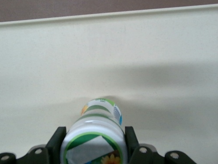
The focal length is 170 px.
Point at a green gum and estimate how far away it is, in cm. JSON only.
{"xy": [94, 138], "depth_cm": 12.4}
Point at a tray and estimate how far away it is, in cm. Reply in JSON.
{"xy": [175, 56], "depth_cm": 22.4}
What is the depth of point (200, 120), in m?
0.236
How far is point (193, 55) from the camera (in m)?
0.222
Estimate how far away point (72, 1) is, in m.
0.222
